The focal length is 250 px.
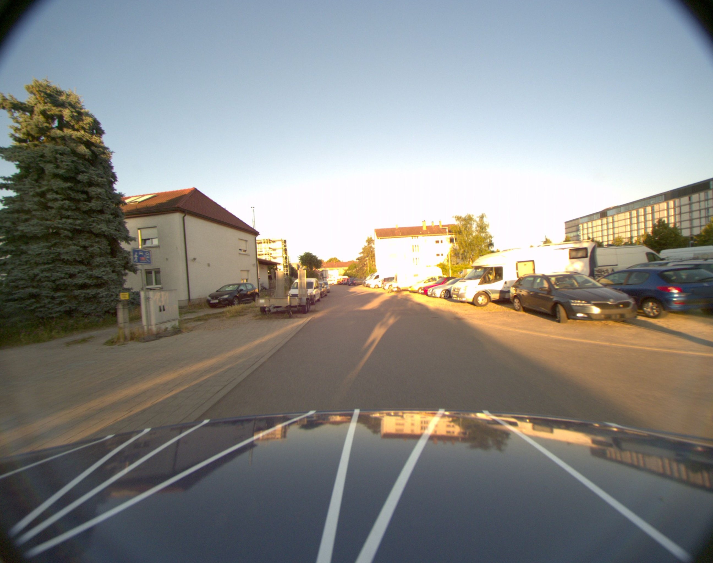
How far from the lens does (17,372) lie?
5540mm

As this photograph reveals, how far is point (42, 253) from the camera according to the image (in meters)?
9.61

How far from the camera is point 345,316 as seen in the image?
11.8 meters

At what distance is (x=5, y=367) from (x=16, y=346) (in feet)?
11.7

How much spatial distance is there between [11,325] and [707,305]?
21714 mm

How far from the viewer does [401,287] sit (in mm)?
25422

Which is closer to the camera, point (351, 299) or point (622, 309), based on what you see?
point (622, 309)

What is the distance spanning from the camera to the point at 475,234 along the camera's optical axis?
3911 cm

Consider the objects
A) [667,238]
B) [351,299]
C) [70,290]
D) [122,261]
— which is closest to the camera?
[70,290]

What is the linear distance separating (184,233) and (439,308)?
15615 mm

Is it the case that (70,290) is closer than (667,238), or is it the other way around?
(70,290)

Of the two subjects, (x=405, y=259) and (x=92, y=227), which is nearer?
(x=92, y=227)

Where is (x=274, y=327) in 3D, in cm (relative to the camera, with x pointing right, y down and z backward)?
(-309, 161, -932)

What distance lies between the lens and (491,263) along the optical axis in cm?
1176

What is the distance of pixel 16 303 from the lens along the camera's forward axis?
379 inches

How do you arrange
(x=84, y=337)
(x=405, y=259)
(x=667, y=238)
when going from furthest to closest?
1. (x=667, y=238)
2. (x=405, y=259)
3. (x=84, y=337)

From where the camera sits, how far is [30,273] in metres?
9.50

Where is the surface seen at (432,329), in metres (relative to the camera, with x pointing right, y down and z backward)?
(2.33, 1.40, -7.83)

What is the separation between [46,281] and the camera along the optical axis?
960cm

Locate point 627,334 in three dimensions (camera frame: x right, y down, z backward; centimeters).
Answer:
(667, 124, -619)

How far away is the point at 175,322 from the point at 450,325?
9.51 metres

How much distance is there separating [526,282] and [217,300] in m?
15.5

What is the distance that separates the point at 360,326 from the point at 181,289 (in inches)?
496
